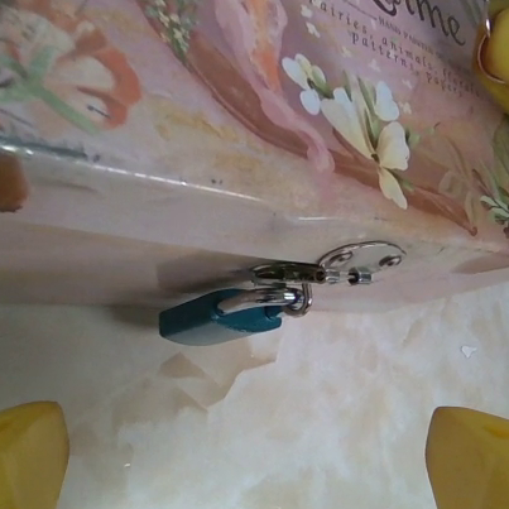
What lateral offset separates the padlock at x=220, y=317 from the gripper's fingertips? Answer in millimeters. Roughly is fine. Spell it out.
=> left: six millimetres
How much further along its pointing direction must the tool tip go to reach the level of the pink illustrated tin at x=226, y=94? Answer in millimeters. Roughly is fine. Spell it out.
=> eleven millimetres
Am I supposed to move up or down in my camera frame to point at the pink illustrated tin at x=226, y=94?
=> up
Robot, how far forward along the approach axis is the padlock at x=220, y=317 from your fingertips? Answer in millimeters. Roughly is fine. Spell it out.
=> thirty-one millimetres
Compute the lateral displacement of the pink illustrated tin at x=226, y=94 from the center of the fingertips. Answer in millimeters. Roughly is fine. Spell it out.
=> left: three millimetres
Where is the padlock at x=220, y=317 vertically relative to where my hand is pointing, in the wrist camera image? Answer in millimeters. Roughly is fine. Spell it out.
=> up: five millimetres
